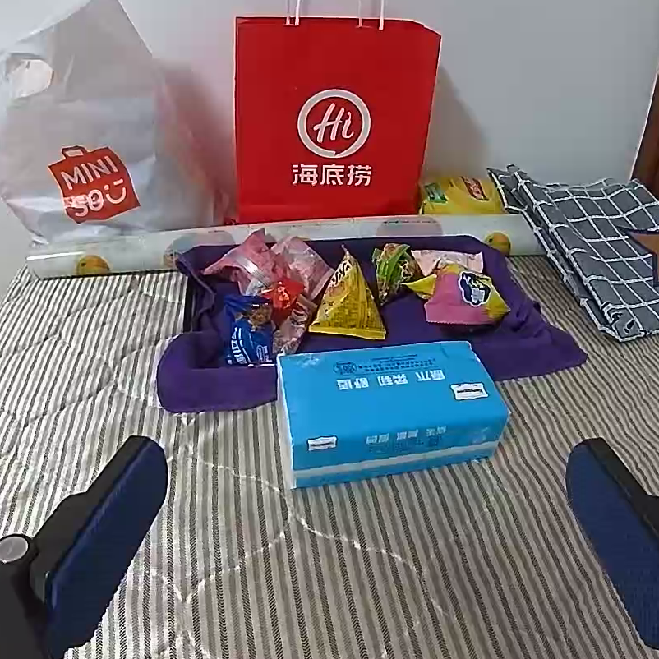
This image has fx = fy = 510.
[INFO] measured depth of the yellow pyramid packet: 47.3 cm
[INFO] blue tissue pack position in the image: <389, 408>
[INFO] red paper bag (x, y): <335, 117>
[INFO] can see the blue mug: False
